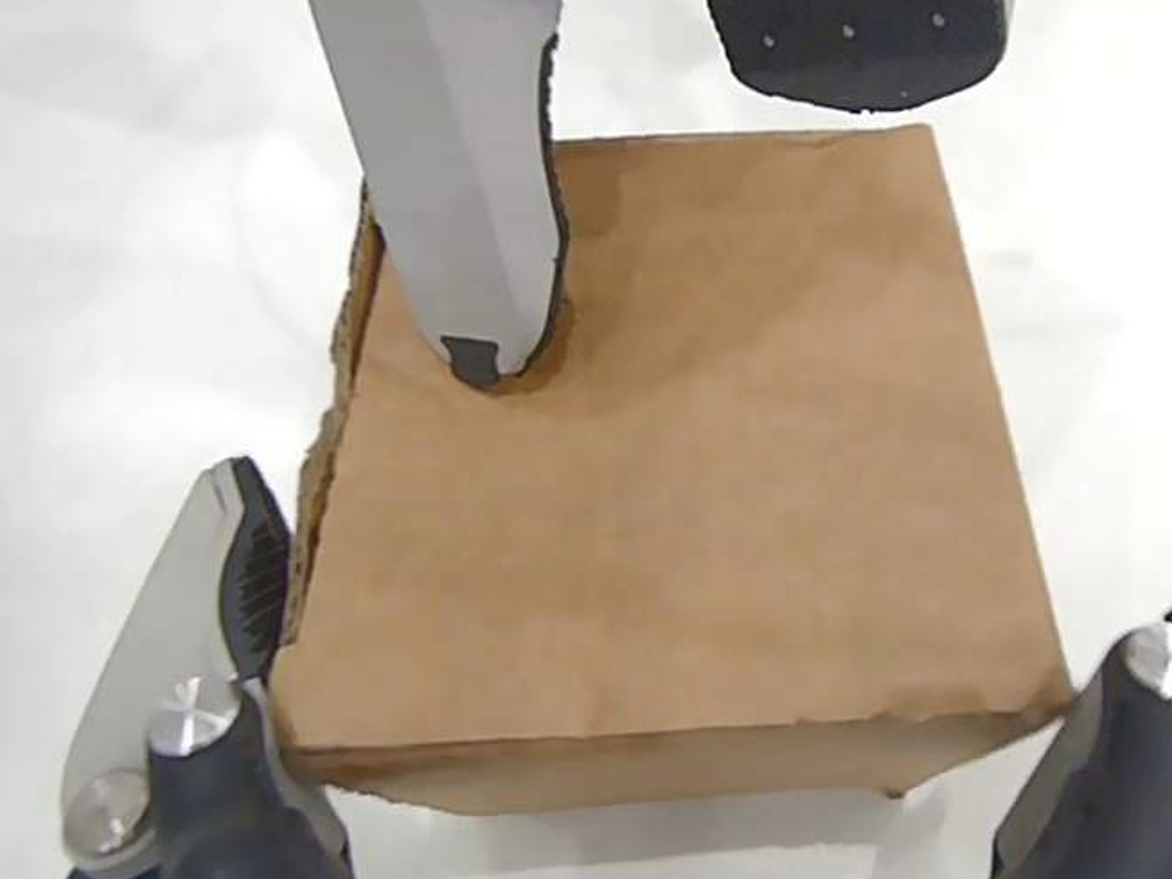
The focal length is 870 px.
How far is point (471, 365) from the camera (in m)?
0.098
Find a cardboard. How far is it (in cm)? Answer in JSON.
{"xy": [736, 543], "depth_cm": 8.9}
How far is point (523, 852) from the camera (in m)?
0.154
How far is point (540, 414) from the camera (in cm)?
9.8
